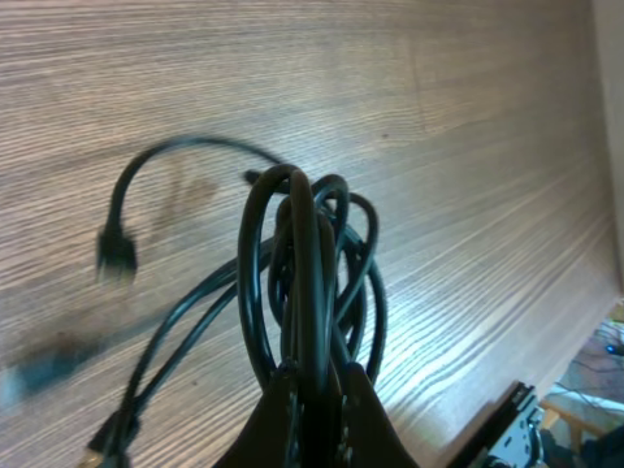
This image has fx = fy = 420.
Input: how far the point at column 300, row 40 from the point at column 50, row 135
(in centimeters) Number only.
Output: 19.3
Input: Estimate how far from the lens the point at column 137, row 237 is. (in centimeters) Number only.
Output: 26.2
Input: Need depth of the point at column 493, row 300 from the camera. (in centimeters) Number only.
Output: 50.4
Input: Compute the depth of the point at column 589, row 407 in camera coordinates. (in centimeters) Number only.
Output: 199.8
